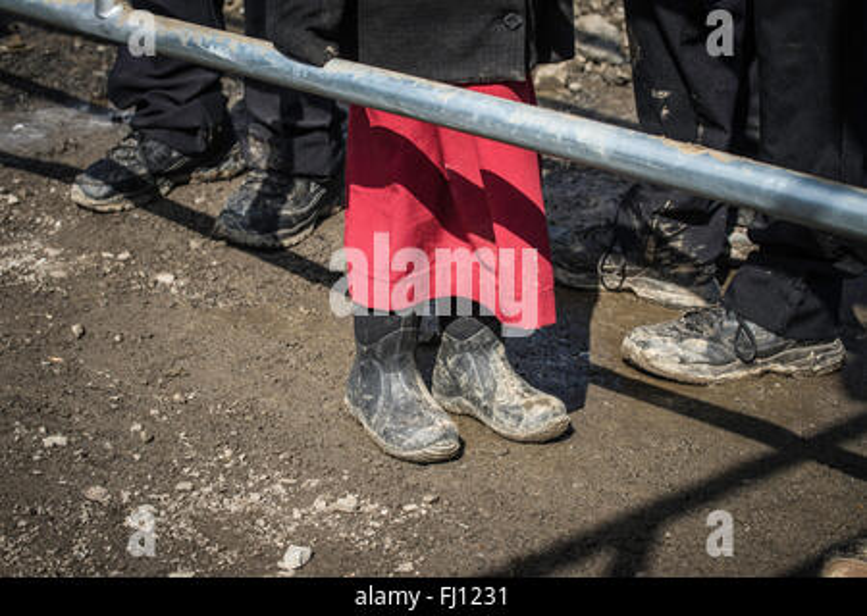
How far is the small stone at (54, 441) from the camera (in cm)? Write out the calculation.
Edges: (42, 441), (67, 440)
True span: about 5.9 cm
Apparent span = sqrt((67 - 42)^2 + (441 - 440)^2) = 25 px
Focal length: about 980 px
Depth = focal length * true span / apparent span = 980 * 5.9 / 25 = 231.3 cm
